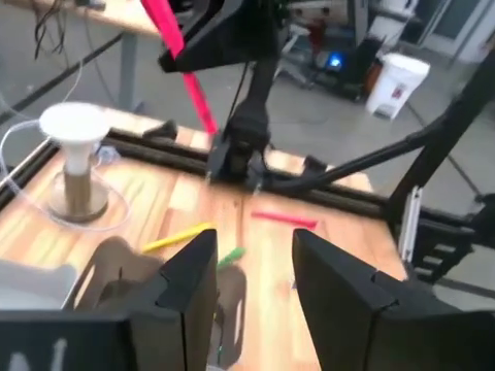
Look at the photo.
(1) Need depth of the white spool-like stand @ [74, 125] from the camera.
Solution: 46.9 centimetres
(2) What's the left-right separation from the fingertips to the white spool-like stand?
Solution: left 22.8 centimetres
